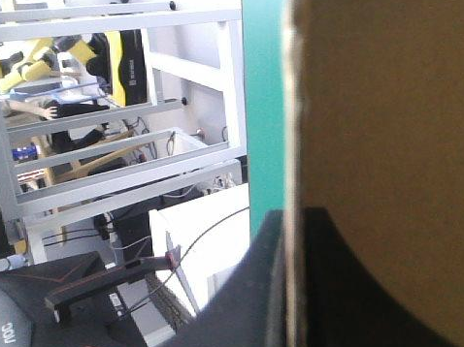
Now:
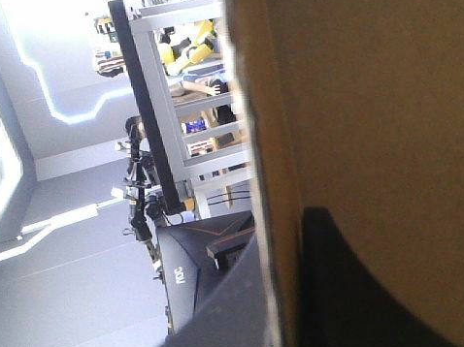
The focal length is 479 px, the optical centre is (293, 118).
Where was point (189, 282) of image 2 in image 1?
[22, 341]
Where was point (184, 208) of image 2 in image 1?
[13, 252]
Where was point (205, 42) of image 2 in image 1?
[43, 58]
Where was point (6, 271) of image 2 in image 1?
out of view
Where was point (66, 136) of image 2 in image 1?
out of view
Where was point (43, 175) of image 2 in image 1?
out of view
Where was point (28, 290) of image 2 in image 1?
out of view
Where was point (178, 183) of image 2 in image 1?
[7, 223]
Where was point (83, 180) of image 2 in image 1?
out of view
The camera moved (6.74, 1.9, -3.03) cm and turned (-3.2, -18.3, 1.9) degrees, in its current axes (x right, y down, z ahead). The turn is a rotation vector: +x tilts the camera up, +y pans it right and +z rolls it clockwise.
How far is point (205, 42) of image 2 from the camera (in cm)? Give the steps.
Same point in image 1: (43, 58)
Lens distortion: small
Corrected for the turn = (43, 58) rotated by (3.2, 18.3, -1.9) degrees = (212, 43)
Shift in x = 212 - 205 = 7 px, too small to triangulate
Estimated depth ≈ 396.3 cm
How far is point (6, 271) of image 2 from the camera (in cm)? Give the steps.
Same point in image 1: out of view, so can't triangulate
Estimated depth ≈ 414.6 cm
